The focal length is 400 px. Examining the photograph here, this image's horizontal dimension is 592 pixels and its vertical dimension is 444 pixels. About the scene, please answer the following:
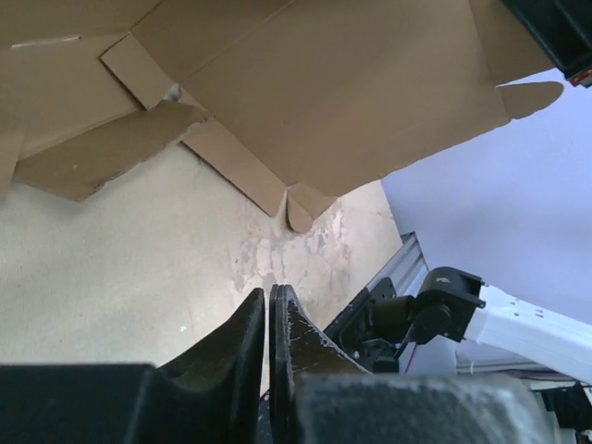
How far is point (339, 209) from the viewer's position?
0.59 m

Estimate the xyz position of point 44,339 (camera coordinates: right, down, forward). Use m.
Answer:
(-0.156, 0.073, 0.243)

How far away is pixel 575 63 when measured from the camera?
314 millimetres

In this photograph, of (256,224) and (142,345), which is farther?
(256,224)

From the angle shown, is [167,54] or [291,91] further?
[291,91]

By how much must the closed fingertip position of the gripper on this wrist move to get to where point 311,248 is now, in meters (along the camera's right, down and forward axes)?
(0.028, 0.008, 0.361)

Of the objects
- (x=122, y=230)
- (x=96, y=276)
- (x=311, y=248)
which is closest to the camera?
(x=96, y=276)

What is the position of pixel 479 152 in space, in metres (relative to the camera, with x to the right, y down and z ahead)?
(0.330, -0.125, 0.712)

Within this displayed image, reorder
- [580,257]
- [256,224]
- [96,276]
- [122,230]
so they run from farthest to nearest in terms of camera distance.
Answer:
[580,257], [256,224], [122,230], [96,276]

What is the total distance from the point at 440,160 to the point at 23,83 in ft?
2.19

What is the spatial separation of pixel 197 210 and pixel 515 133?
0.57m

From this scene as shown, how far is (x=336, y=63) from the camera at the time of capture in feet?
1.19

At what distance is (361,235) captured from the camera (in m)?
0.63

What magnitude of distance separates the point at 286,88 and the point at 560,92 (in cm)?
25.9

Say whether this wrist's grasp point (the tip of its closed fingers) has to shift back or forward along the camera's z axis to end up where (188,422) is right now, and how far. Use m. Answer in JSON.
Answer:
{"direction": "back", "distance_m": 0.102}

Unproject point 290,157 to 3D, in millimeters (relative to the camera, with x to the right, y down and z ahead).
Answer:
(-6, -74, 459)

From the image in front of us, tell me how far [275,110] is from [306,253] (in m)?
0.18

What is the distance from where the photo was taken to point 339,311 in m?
0.52

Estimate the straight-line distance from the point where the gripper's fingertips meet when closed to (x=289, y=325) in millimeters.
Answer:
47

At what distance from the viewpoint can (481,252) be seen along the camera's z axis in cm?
75.4

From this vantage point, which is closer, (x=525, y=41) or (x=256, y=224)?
(x=525, y=41)

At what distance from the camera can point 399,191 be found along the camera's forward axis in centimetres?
79.3

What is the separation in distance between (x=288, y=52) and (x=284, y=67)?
0.051ft

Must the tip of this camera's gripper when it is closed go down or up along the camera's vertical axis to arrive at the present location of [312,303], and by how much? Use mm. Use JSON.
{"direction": "down", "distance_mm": 73}

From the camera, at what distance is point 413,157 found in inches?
17.92

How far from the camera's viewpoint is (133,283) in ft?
0.99

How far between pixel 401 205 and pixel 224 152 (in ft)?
1.58
